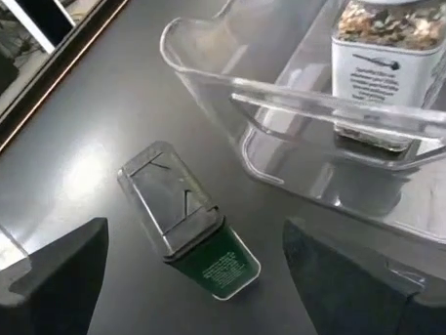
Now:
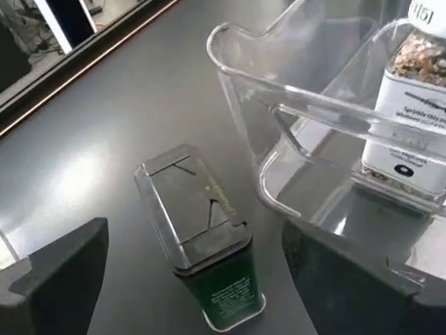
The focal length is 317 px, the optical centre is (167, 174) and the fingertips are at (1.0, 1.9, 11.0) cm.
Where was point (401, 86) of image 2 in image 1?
[348, 49]
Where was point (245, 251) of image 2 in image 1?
[220, 232]
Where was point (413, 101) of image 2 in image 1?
[361, 61]
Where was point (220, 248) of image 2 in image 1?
[196, 233]
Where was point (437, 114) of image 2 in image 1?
[385, 71]
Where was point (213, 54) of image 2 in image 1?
[166, 55]
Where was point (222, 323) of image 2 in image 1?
[222, 293]
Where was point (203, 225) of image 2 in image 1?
[181, 214]
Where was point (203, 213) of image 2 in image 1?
[180, 203]
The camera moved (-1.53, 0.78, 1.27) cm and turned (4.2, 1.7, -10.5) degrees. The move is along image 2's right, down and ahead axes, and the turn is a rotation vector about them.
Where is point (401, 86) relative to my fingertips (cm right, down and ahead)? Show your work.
In image 1: (348, 49)
Lens distortion: small
Corrected for the turn = (348, 49) rotated by (-4.2, -1.7, 10.5) degrees = (349, 109)
Disparity in x = 349 - 401 = -52 px
Pixels from centre = 349 - 167 = 182 px
Depth = (focal length · move right - pixels from centre · move ahead) / disparity = (317 · (-1.53) - 182 · 1.27) / (-52) = (-485.01 - 231.14) / (-52) = -716.15 / (-52) = 13.8 cm
Right of the camera = (x - centre x) · depth / focal length = (401 - 167) · 13.8 / 317 = 10.2 cm
Down from the camera = (y - centre y) · depth / focal length = (86 - 174) · 13.8 / 317 = -3.8 cm
Offset = (right, down, depth) - fingertips = (10.2, -3.8, 13.8) - (1.0, 1.9, 11.0) = (9.2, -5.7, 2.8) cm
Between the fingers? no
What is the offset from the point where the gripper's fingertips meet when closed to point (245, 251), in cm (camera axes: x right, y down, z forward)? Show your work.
In image 1: (220, 232)
Lens distortion: small
Corrected for the turn = (220, 232) rotated by (-4.2, -1.7, 10.5) degrees = (198, 264)
Disparity in x = 198 - 245 = -47 px
Pixels from centre = 198 - 167 = 31 px
Depth = (focal length · move right - pixels from centre · move ahead) / disparity = (317 · (-1.53) - 31 · 1.27) / (-47) = (-485.01 - 39.37) / (-47) = -524.38 / (-47) = 11.2 cm
Right of the camera = (x - centre x) · depth / focal length = (245 - 167) · 11.2 / 317 = 2.8 cm
Down from the camera = (y - centre y) · depth / focal length = (251 - 174) · 11.2 / 317 = 2.7 cm
Offset = (right, down, depth) - fingertips = (2.8, 2.7, 11.2) - (1.0, 1.9, 11.0) = (1.8, 0.8, 0.2) cm
Between the fingers? yes
